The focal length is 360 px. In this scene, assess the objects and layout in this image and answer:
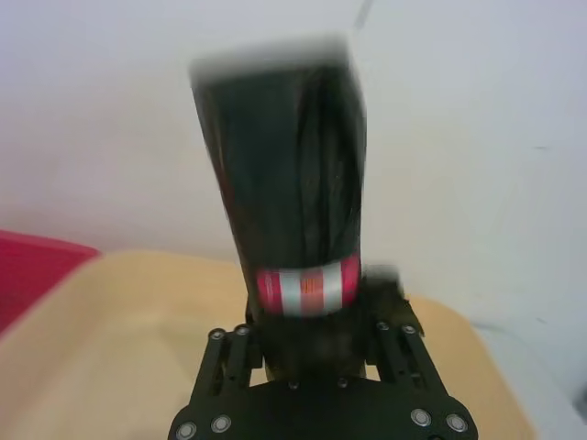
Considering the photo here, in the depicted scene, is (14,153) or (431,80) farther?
(14,153)

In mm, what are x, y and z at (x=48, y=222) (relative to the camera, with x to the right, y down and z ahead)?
(-264, 2, 391)

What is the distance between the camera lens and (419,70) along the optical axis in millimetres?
266

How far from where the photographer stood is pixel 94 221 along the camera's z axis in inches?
14.89

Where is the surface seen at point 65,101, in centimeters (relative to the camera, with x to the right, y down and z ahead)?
(-21.0, -11.1, 33.4)

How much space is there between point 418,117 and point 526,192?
0.103m

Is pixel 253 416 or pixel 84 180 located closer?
pixel 253 416

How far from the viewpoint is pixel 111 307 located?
30.0 cm

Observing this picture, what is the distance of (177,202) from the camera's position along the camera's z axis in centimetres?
34.9

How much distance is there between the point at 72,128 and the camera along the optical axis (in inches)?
13.54

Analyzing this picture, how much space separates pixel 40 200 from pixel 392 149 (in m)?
0.362

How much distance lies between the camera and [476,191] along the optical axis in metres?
0.289

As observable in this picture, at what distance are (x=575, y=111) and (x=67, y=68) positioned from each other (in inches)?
16.22

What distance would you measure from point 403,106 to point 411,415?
0.767 feet

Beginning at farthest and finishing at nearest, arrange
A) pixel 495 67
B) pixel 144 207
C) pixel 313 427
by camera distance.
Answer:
1. pixel 144 207
2. pixel 495 67
3. pixel 313 427

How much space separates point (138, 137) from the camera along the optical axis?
1.091 ft

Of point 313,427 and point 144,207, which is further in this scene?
point 144,207

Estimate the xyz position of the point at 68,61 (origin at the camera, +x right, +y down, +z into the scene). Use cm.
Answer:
(-19.8, -14.2, 31.9)

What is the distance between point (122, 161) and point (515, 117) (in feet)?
1.106

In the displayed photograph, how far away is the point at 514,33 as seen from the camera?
24.4cm

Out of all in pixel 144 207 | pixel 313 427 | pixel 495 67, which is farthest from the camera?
pixel 144 207

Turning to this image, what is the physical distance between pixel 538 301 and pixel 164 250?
0.353m

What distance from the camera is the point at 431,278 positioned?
325 mm
